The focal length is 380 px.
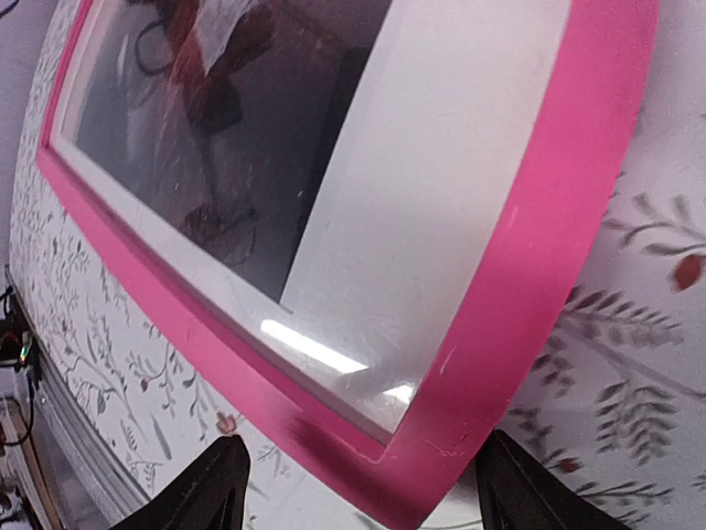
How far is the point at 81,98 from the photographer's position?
250 mm

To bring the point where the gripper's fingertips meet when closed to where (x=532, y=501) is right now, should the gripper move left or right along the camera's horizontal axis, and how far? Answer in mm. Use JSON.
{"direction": "right", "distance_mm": 36}

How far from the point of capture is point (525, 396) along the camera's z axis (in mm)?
89

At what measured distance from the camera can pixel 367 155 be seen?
4.34 inches

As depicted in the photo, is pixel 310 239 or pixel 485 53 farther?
pixel 310 239

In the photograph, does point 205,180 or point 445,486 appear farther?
point 205,180

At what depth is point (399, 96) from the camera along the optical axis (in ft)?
0.341

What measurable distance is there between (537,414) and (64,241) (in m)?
0.355

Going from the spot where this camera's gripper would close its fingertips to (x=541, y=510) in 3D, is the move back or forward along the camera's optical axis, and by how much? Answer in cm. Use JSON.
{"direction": "back", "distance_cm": 3.5}

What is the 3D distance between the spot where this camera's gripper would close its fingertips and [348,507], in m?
0.047

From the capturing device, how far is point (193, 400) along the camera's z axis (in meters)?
0.162

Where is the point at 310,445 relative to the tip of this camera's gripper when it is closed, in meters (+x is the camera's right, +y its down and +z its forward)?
(-0.015, 0.005, 0.015)

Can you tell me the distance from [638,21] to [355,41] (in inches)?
3.39

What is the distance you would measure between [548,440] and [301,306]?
0.088 m

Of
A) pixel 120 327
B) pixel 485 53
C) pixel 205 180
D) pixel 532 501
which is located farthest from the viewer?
pixel 120 327

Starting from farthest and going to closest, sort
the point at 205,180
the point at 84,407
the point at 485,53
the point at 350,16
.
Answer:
the point at 84,407
the point at 205,180
the point at 350,16
the point at 485,53

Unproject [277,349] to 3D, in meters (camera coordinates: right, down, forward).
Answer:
(-0.028, 0.032, 0.133)

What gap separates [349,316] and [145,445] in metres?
0.187

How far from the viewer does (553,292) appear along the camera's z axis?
75mm

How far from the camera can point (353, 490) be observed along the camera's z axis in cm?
10.3

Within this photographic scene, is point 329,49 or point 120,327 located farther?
point 120,327

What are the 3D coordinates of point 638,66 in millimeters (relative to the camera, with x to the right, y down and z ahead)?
(64, -44, 60)

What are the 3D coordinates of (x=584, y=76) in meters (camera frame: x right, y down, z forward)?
(0.052, -0.042, 0.067)

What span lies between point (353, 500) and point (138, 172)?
7.70 inches

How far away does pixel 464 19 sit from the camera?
0.091 metres

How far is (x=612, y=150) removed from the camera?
66mm

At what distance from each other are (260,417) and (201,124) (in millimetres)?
128
